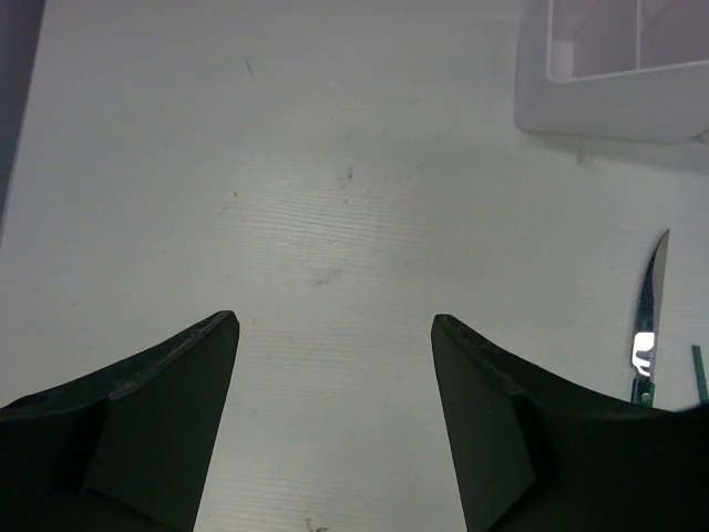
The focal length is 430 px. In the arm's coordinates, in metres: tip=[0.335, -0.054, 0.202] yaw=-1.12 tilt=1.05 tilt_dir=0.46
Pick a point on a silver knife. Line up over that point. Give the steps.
Silver knife: pixel (644, 355)
Going straight down, the gripper lands at: (344, 336)
Offset right in the picture ≈ 0.228 m
Offset up in the picture ≈ -0.013 m
Picture right, in the arm's axes = (cos(yaw), sin(yaw)) = (cos(-1.12), sin(-1.12)) = (0.436, -0.900)
Picture up, in the arm's axes = (-sin(yaw), cos(yaw)) = (0.900, 0.436)
Move = offset right * picture right + offset up * picture up = 0.228 * (0.436, -0.900) + (-0.013) * (0.900, 0.436) = (0.088, -0.211) m
Target = tip + move = (0.335, -0.054) + (0.088, -0.211) = (0.423, -0.265) m
Length of the move = sqrt(0.088^2 + (-0.211)^2) = 0.229 m
Already lined up (within 0.02 m)? 0.229 >= 0.02, so no
